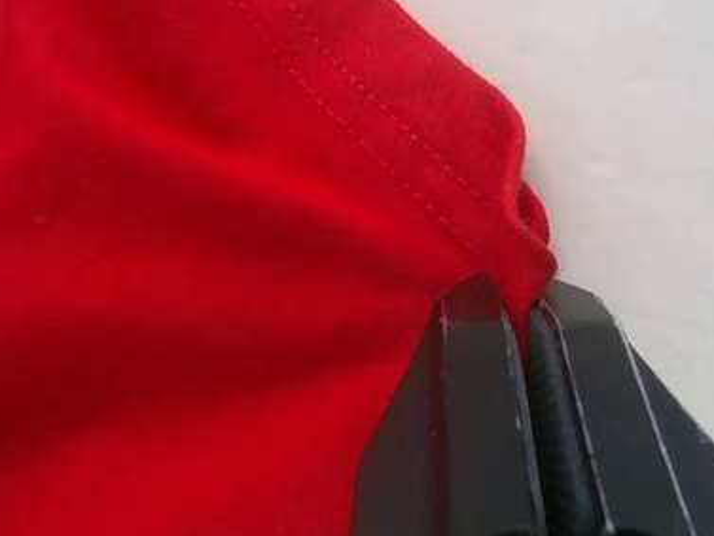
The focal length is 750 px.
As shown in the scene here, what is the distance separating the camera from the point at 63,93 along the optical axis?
0.113 metres

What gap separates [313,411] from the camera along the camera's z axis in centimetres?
9.9

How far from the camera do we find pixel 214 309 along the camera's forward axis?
105 millimetres

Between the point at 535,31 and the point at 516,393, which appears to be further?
the point at 535,31

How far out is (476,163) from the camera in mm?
101

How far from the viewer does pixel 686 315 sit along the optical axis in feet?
0.316

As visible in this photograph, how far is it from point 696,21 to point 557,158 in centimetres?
3.3

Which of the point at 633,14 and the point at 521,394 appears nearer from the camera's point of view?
the point at 521,394

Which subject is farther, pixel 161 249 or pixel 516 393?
pixel 161 249

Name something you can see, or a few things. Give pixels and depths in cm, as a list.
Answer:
- hem (512, 228): 9.5 cm

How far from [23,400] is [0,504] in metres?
0.014

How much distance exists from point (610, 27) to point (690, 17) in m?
0.013

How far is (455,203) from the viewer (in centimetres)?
9.9

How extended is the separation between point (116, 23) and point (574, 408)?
8.7 centimetres

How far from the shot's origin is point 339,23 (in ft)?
0.358

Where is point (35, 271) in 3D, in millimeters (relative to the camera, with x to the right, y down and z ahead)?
(-46, 0, 111)

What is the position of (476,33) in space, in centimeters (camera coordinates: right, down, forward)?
(1.9, -3.6, 11.3)

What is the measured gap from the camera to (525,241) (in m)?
0.095
